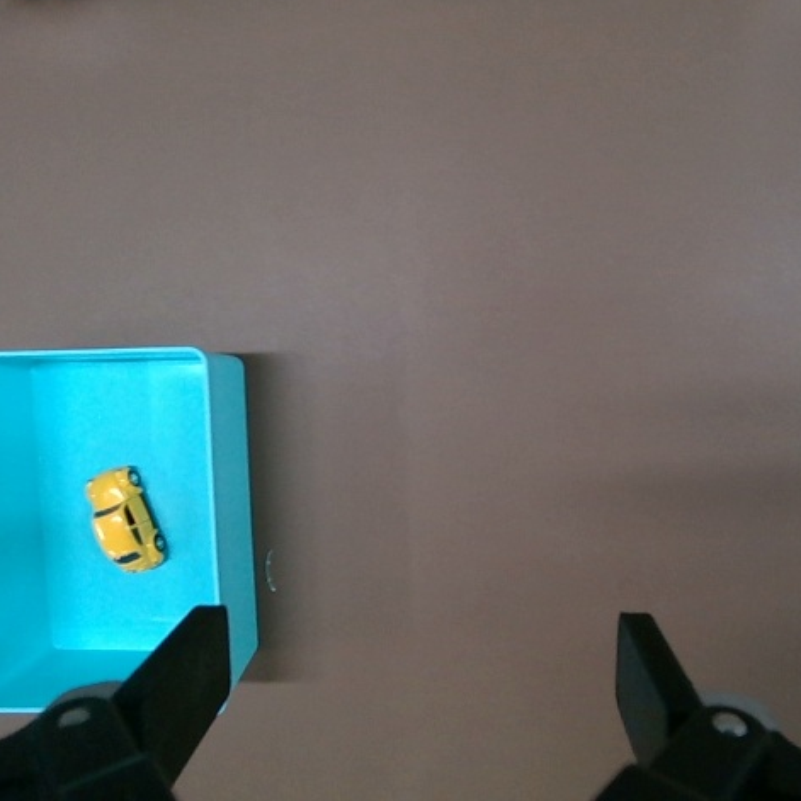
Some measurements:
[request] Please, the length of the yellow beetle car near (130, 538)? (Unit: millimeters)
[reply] 102
